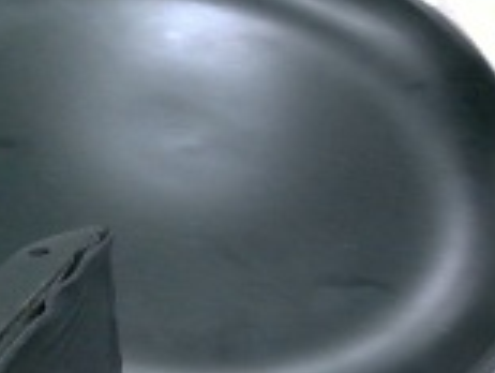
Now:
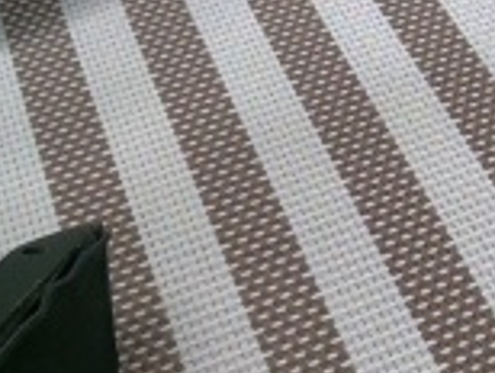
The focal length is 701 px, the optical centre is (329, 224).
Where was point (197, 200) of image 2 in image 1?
out of view
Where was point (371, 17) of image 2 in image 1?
out of view
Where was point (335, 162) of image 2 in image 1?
out of view
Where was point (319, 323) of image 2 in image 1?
out of view
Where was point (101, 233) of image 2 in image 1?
on the gripper
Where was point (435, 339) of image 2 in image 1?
out of view
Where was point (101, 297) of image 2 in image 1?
on the gripper
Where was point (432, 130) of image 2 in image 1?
out of view
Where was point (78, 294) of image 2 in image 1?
on the gripper
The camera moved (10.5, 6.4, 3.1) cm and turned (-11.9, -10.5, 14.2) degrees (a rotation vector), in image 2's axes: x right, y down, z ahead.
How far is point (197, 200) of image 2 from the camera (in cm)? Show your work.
In image 1: out of view, so can't triangulate
Depth by eye ≈ 11.5 cm
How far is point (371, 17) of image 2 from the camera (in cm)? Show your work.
In image 1: out of view, so can't triangulate
Depth by eye ≈ 13.4 cm
